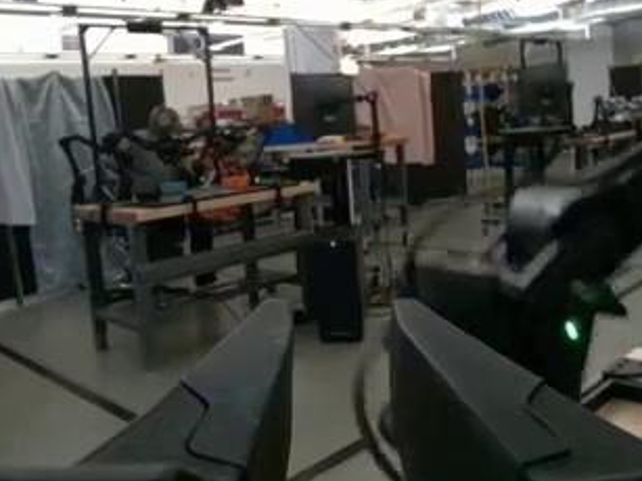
Work out whether the spot at pixel <350, 375> or the spot at pixel <339, 113> is the more distant one. Format: JSON
=> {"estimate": "spot at pixel <339, 113>"}
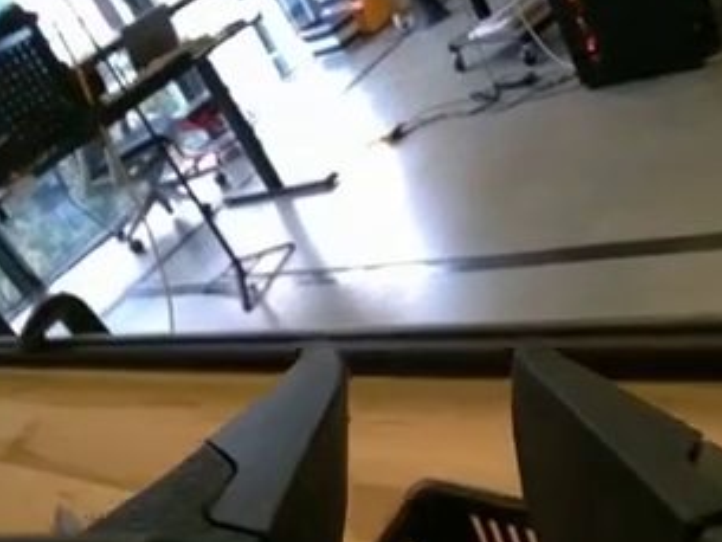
Work out whether the spot at pixel <173, 79> or the spot at pixel <268, 5> is the more distant one. Format: JSON
=> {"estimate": "spot at pixel <268, 5>"}
